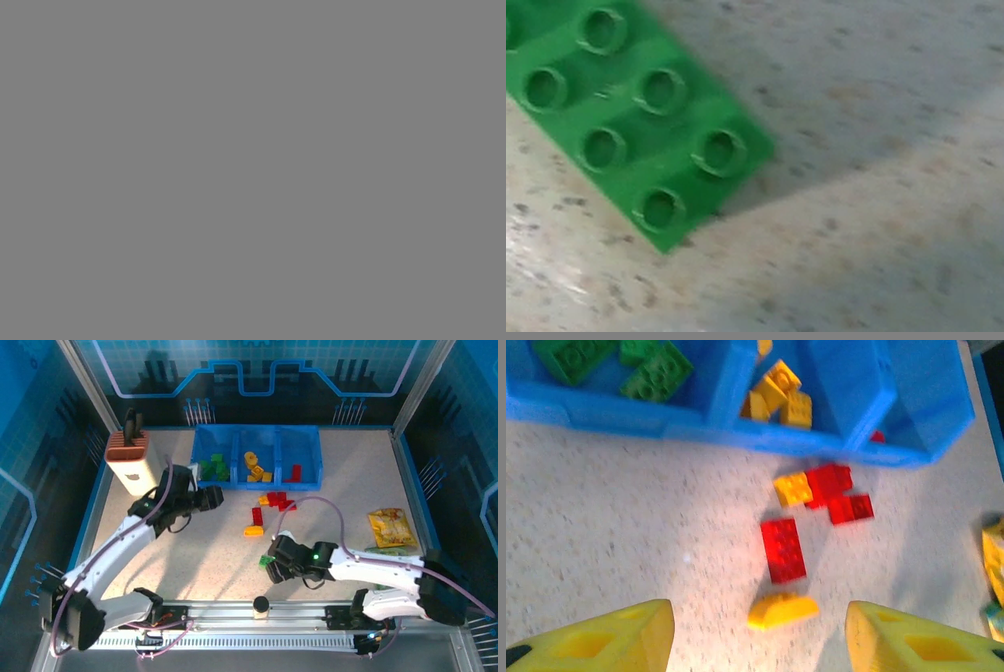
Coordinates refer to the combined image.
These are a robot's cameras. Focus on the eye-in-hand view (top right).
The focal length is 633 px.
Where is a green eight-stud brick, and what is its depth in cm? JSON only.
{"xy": [611, 87], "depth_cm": 12.3}
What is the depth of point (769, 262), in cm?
14.2
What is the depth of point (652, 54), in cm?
12.2
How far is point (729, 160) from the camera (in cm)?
12.1
